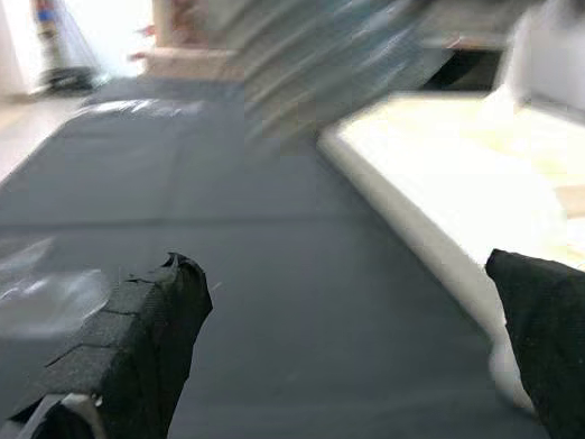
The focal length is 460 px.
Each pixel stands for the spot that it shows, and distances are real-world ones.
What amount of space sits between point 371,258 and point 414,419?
14.3cm

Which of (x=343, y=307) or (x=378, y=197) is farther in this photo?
(x=378, y=197)

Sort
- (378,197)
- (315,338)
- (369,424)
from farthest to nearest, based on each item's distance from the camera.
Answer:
(378,197)
(315,338)
(369,424)

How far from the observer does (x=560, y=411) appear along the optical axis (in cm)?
7.4

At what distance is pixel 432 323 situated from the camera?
0.276m

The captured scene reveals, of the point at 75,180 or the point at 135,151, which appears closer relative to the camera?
the point at 75,180

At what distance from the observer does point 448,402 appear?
22.2 centimetres

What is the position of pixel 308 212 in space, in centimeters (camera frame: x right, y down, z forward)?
(1.5, -0.5, 40.5)

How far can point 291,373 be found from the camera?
0.786 feet

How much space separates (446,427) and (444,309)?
92mm

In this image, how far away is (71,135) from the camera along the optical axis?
56.6 cm

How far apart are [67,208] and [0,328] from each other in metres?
0.154

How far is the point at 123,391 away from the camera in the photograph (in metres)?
0.066

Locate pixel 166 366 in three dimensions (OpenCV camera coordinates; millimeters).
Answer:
(-22, 26, 80)

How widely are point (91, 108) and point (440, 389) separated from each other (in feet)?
2.083

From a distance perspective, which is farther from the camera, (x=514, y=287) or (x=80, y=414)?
(x=514, y=287)

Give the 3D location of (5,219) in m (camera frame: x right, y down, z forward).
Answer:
(-0.231, 0.000, 0.380)

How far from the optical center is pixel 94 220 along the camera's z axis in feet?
1.256

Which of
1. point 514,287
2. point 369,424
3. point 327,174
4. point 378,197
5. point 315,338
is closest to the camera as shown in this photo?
point 514,287

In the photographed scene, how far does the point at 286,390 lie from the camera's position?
0.753ft

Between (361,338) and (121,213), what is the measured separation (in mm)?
238

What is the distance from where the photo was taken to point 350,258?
340mm
